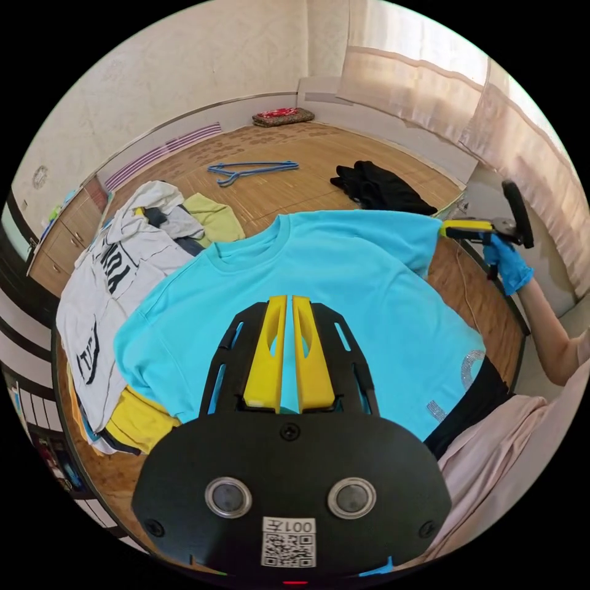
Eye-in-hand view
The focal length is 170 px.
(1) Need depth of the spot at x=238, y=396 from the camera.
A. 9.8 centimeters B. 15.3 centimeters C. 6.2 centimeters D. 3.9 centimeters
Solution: C.
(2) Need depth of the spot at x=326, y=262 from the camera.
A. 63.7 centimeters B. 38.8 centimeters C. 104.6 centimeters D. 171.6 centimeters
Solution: B.
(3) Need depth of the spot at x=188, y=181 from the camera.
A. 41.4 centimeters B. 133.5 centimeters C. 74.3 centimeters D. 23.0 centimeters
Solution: C.
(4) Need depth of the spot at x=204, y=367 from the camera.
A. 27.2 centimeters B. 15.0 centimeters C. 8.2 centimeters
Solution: A.
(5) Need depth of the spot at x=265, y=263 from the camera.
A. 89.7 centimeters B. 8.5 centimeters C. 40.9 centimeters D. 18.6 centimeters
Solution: C.
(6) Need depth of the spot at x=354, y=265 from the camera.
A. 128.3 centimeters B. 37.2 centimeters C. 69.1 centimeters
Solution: B.
